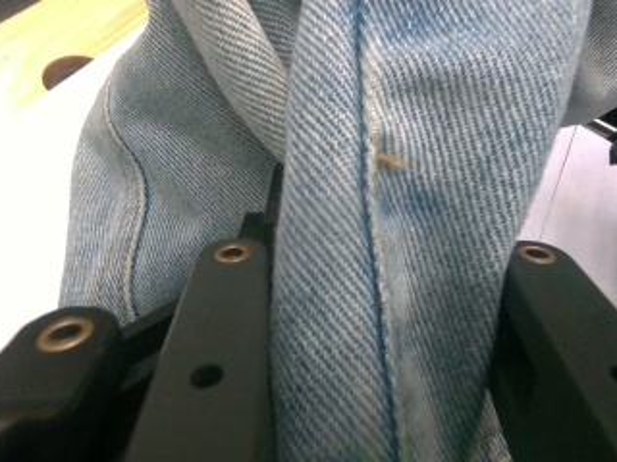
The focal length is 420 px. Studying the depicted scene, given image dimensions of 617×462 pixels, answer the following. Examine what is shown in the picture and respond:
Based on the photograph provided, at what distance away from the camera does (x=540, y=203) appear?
0.363 metres

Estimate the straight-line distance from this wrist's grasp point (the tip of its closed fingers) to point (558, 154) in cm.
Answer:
37.4

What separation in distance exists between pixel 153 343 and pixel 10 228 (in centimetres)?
26.6

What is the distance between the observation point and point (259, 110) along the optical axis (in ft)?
0.273

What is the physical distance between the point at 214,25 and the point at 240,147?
2.7 cm

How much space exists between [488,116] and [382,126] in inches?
0.72

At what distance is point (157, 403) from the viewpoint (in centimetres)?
5.0

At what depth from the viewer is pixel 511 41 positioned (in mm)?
69

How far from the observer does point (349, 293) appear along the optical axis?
2.60 inches

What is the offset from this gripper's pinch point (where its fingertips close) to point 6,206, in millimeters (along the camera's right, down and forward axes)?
(-210, -11, 180)

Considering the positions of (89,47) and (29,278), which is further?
(89,47)

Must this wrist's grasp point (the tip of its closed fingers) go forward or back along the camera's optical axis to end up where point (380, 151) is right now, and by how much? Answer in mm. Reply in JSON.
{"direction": "back", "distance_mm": 38}

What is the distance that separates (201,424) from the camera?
4.7 centimetres

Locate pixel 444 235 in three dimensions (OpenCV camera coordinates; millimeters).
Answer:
(24, 1, 71)

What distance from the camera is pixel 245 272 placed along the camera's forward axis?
0.246 feet

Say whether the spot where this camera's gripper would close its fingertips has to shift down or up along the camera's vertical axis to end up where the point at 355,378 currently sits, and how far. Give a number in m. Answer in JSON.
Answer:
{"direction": "down", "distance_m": 0.028}

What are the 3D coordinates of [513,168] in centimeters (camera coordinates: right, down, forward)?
(3.5, -1.1, 7.0)

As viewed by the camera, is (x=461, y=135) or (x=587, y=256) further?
(x=587, y=256)

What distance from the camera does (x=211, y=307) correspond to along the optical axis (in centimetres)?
6.6

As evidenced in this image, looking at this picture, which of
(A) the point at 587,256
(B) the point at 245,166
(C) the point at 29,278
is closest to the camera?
(B) the point at 245,166

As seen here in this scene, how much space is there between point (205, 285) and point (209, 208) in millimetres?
33

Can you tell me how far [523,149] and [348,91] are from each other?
32 mm

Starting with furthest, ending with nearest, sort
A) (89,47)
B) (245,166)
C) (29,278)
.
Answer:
(89,47), (29,278), (245,166)

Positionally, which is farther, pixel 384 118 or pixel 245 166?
pixel 245 166

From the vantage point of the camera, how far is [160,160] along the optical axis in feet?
0.342

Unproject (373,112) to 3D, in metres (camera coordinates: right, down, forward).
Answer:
(0.011, -0.020, 0.068)
